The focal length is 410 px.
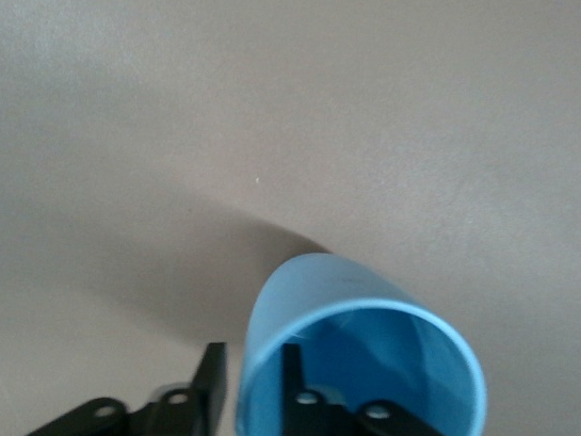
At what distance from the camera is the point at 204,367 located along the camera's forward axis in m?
0.14

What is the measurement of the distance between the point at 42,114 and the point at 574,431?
33.9cm

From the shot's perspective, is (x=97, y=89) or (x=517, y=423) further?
(x=517, y=423)

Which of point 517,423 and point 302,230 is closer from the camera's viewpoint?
point 302,230

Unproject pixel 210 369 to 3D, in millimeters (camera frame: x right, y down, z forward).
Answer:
(-27, 52, 139)

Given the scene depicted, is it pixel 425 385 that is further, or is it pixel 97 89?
pixel 97 89

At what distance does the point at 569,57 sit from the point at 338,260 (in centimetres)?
15.6

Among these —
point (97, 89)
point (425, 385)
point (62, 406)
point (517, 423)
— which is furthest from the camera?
point (517, 423)

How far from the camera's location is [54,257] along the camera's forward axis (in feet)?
0.67

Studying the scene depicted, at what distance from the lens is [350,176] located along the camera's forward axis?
21.2 cm

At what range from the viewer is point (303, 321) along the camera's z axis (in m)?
0.12

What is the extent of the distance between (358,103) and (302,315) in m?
0.12

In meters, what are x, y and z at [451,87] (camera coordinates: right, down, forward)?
(0.080, -0.065, 0.209)

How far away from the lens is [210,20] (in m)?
0.20

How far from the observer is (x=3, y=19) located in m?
0.19

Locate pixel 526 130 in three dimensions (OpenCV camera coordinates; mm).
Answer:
(121, -45, 216)

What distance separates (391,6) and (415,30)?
0.052ft

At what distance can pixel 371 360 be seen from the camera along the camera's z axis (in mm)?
178

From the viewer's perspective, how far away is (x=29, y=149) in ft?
0.64

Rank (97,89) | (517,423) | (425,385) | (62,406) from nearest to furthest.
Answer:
(425,385) → (97,89) → (62,406) → (517,423)

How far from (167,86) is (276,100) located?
0.05 m

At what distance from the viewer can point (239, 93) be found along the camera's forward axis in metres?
0.20

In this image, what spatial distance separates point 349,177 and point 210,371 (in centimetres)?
11.8
